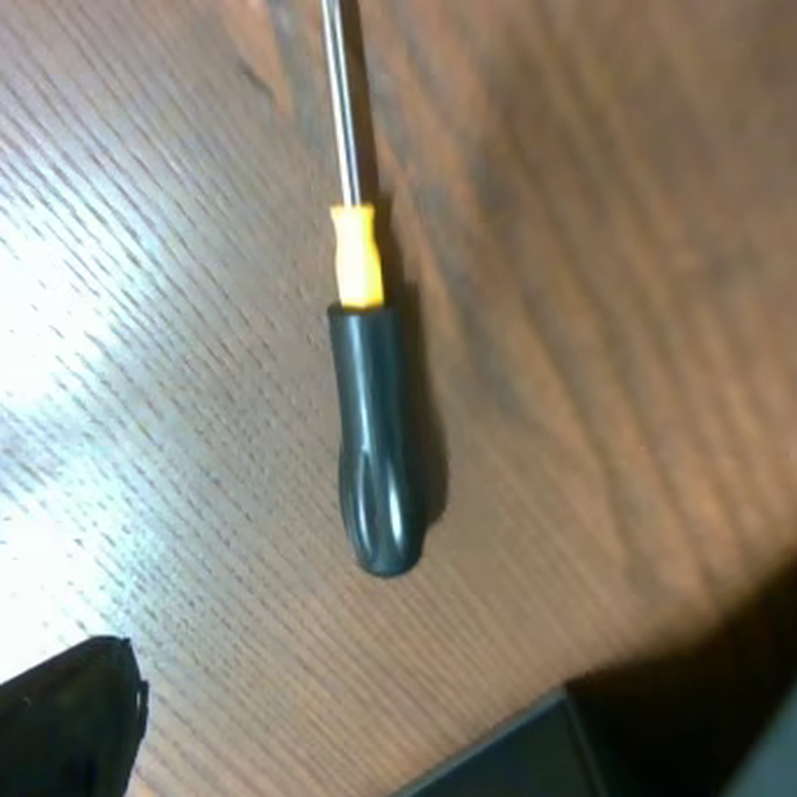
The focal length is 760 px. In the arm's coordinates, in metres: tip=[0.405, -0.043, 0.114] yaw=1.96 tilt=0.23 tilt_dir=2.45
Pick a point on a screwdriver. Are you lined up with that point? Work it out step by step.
Screwdriver: pixel (382, 496)
Where the gripper would land: (412, 409)
Error right in the image ≈ -0.009 m
Error up in the image ≈ -0.021 m
Image right, in the arm's axes = (cos(yaw), sin(yaw)) = (cos(1.96), sin(1.96)) = (-0.379, 0.925)
Image up, in the arm's axes = (-sin(yaw), cos(yaw)) = (-0.925, -0.379)
Move = error right × image right + error up × image up = -0.009 × (-0.379, 0.925) + (-0.021) × (-0.925, -0.379) = (0.023, 0.000) m
Goal = tip + move = (0.405, -0.043) + (0.023, 0.000) = (0.428, -0.043) m
Length of the move = √(0.023² + 0.000²) = 0.023 m
Lined up (within 0.02 m)? 0.023 ≥ 0.02, so no
